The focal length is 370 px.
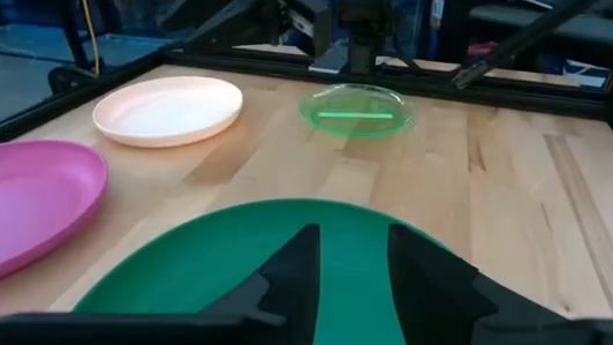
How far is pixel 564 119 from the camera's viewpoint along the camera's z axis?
0.505 metres

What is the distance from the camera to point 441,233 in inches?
12.74

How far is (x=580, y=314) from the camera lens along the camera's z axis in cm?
25.5

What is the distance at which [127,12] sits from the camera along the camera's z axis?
356.6cm

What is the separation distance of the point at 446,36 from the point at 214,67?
0.553m

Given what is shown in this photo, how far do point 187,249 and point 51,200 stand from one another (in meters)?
0.185

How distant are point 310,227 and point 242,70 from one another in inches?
23.09

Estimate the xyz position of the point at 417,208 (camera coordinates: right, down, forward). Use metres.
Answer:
(0.106, 0.034, 0.352)

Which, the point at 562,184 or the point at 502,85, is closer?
the point at 562,184

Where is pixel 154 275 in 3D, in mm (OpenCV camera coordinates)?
(-100, 68, 248)

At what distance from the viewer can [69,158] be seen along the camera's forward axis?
393 millimetres

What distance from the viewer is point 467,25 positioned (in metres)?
0.821

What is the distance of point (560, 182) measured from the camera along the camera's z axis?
15.16 inches

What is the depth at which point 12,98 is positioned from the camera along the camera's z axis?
264.6 centimetres

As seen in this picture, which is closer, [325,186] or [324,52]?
[324,52]

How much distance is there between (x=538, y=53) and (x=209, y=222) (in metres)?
0.726

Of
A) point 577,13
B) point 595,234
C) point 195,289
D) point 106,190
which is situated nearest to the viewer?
point 195,289

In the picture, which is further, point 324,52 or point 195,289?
point 324,52

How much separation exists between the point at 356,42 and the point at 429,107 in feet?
0.481

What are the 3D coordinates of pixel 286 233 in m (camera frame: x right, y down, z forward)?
(-0.015, 0.046, 0.281)

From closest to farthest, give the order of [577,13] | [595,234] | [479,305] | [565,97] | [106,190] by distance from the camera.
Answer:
[479,305] < [595,234] < [106,190] < [577,13] < [565,97]

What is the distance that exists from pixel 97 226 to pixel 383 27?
17.24 inches

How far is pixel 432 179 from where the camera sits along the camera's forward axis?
38.9 centimetres
